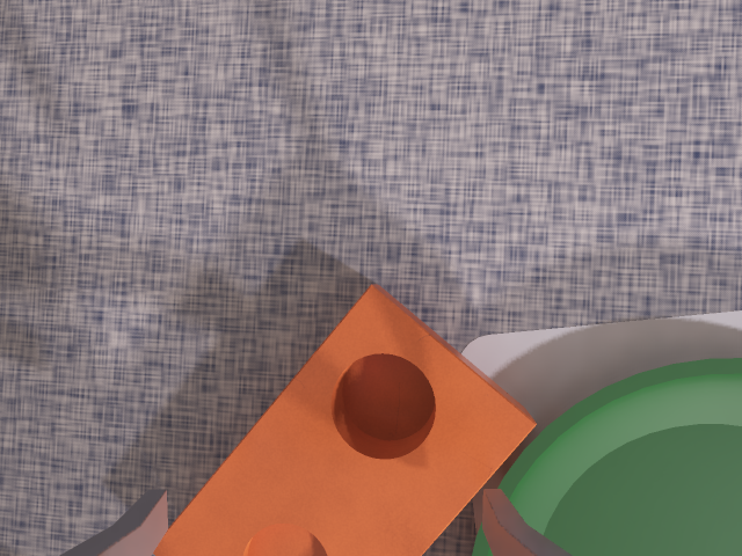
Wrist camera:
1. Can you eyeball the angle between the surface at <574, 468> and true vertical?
roughly 61 deg
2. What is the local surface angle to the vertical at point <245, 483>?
roughly 90 deg
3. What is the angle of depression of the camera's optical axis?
roughly 83 deg
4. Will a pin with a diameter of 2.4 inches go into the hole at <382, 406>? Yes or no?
no
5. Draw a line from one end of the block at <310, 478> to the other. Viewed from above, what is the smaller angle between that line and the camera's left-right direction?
roughly 50 deg
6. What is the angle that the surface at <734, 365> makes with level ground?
roughly 0 deg
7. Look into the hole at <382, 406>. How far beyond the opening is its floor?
roughly 0.8 inches
